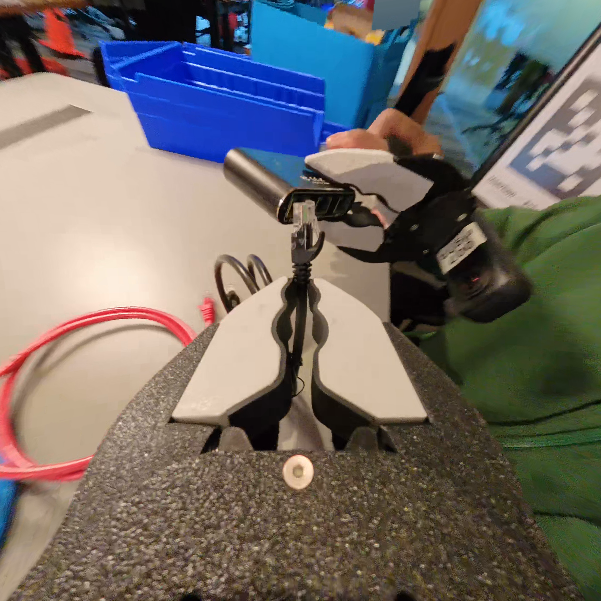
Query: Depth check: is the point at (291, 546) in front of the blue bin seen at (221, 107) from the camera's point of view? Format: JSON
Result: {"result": true}
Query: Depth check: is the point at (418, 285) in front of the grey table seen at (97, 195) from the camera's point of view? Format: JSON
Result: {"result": false}
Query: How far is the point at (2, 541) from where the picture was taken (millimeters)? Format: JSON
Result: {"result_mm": 143}
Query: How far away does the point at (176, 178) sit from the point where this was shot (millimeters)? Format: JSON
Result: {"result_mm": 387}
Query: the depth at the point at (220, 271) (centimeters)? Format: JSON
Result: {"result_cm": 27.0}
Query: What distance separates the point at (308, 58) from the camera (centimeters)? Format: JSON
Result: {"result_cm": 67.7}
